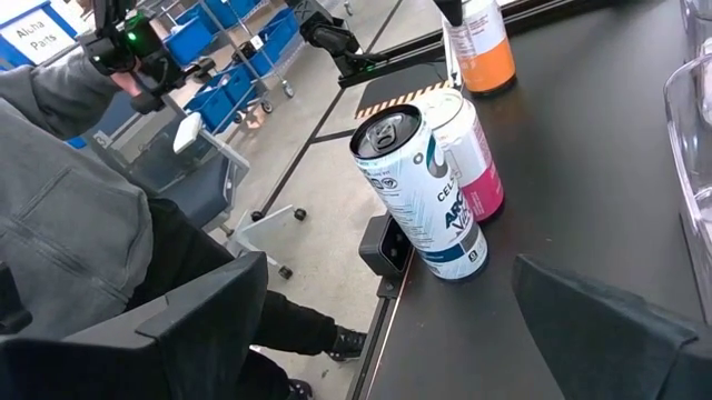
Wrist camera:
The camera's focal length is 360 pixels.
Query: Let me know how far beyond the spot at column 619, row 168 the grey sleeve at column 50, row 108 sits along the viewing direction.
Result: Estimated 21.6 cm.
Query: What distance separates the spot at column 468, row 293 from the camera?
Result: About 30.8 cm from the camera.
Query: Tell me how far into the scene the spot at column 384, row 40 sits, measured from the camera.
Result: It's about 321.5 cm away.
Query: What's nearer the camera in this picture, the spot at column 411, row 91 or the spot at column 51, row 333?
Result: The spot at column 51, row 333 is in front.
Query: In this image, which is closer: the spot at column 527, row 116 or the spot at column 543, row 332?
Result: It's the spot at column 543, row 332.
